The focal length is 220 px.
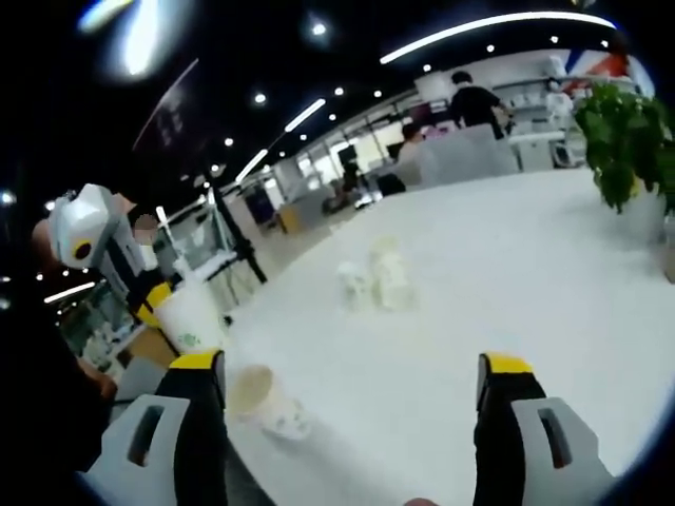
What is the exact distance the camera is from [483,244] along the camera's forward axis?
1.378ft

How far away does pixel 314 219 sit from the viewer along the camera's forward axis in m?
5.215

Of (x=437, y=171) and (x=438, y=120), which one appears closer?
(x=437, y=171)

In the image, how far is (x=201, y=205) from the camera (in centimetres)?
469.0

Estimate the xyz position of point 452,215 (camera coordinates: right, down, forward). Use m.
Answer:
(0.319, -0.127, 0.628)

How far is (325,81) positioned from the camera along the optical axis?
3185mm

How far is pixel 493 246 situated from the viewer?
1.300 ft

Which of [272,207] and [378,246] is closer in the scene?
[378,246]

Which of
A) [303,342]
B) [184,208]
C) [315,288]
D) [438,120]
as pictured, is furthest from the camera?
[184,208]

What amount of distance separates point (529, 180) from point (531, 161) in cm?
193.4

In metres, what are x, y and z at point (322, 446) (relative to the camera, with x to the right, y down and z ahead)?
(-0.030, 0.214, 0.184)

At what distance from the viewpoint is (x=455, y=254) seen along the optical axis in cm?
43.5

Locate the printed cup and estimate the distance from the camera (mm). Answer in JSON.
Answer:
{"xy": [192, 317], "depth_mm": 152}

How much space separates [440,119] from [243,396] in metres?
3.280

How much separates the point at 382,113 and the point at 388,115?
16.5 cm

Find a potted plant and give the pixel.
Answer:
(631, 134)

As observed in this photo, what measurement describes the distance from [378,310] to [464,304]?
5.92 inches

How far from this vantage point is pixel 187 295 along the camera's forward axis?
153 mm

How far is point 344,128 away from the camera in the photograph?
491.7cm
